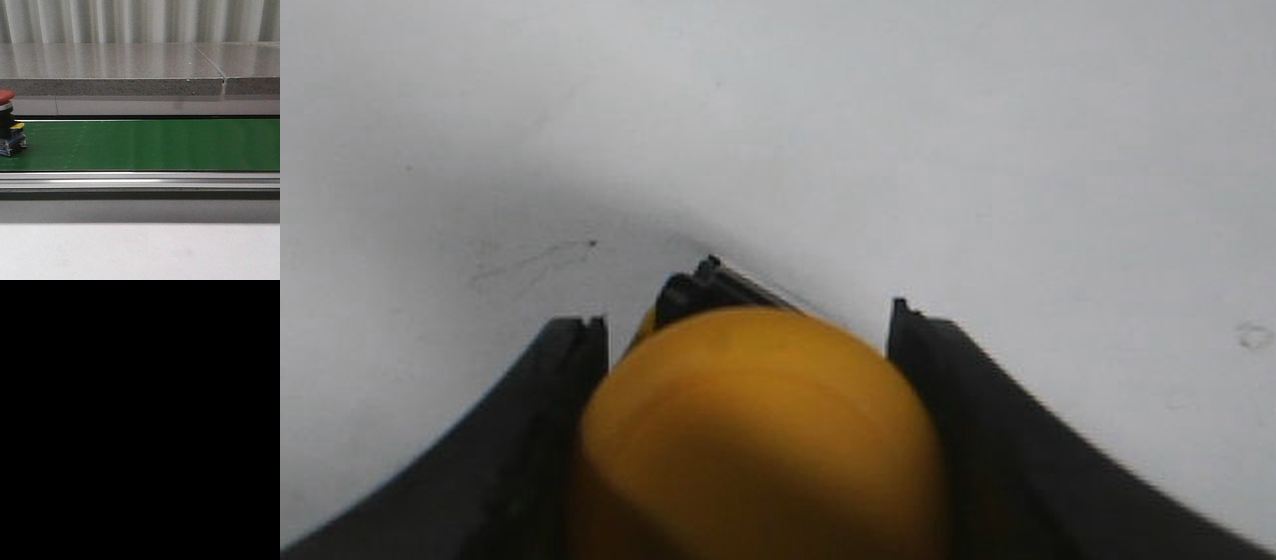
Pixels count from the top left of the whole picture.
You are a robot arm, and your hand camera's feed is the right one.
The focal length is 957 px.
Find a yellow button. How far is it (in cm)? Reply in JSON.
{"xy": [761, 490], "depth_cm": 9.6}
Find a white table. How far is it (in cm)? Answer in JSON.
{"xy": [800, 33], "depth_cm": 20.0}
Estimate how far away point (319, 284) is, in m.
0.180
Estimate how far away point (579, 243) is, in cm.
19.0
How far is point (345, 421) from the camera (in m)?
0.180
